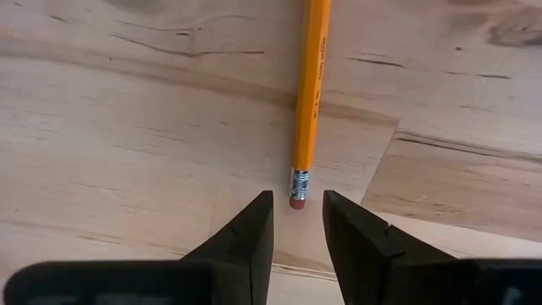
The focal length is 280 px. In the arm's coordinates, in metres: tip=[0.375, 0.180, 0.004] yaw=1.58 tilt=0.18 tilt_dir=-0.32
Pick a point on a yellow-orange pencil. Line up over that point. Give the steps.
Yellow-orange pencil: at (298, 189)
Spot straight below the gripper: (302, 194)
Gap right in the image ≈ -0.002 m
Gap up in the image ≈ 0.002 m
Image right, in the arm's axes = (cos(yaw), sin(yaw)) = (cos(1.58), sin(1.58)) = (-0.009, 1.000)
Image up, in the arm's axes = (-sin(yaw), cos(yaw)) = (-1.000, -0.009)
Move = gap right × image right + gap up × image up = -0.002 × (-0.009, 1.000) + 0.002 × (-1.000, -0.009) = (-0.002, -0.002) m
New position = tip + move = (0.375, 0.180) + (-0.002, -0.002) = (0.373, 0.178) m
Length of the move = √((-0.002)² + (-0.002)²) = 0.003 m
Lined up before moving (within 0.02 m)? 0.003 < 0.02, so yes
